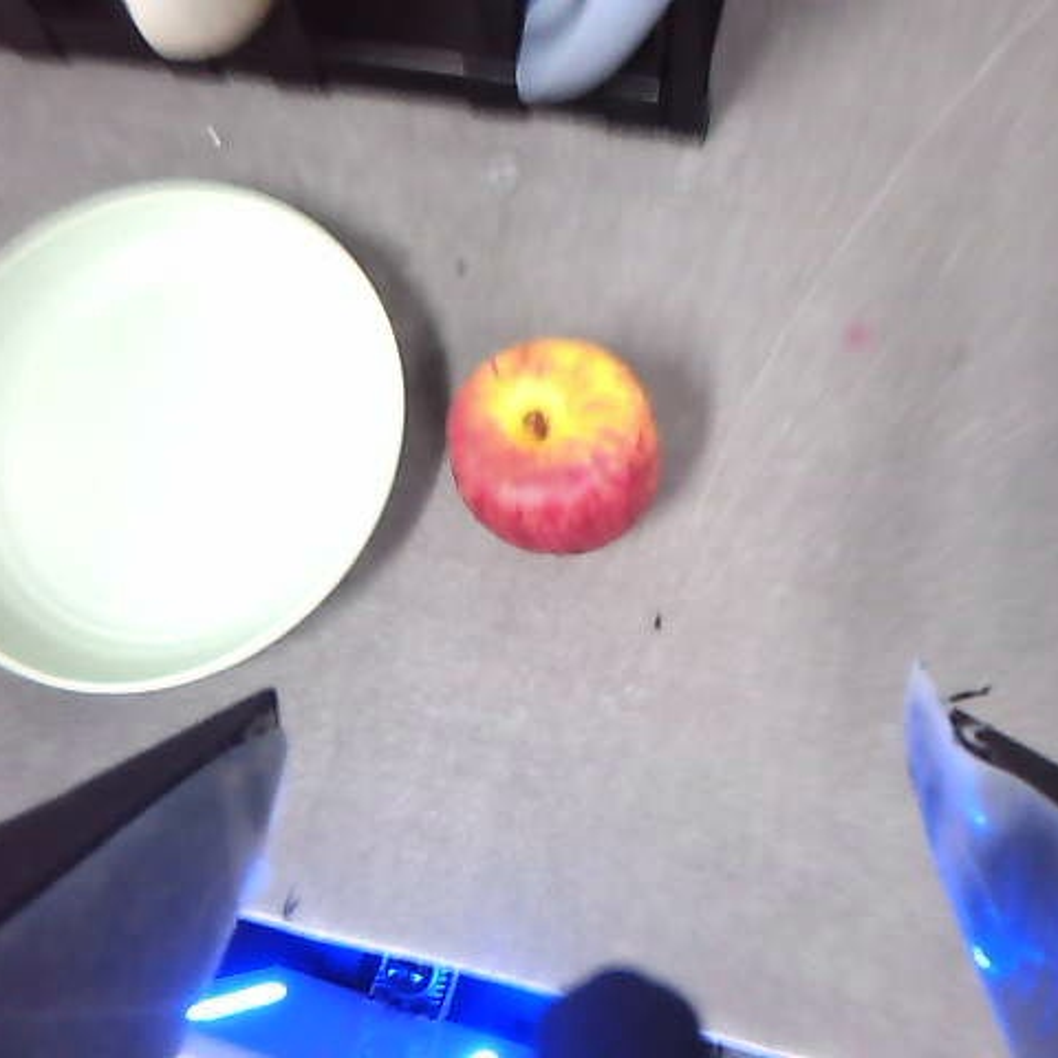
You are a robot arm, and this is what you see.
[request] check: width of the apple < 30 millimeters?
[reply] nope
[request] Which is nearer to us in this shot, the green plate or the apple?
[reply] It's the apple.
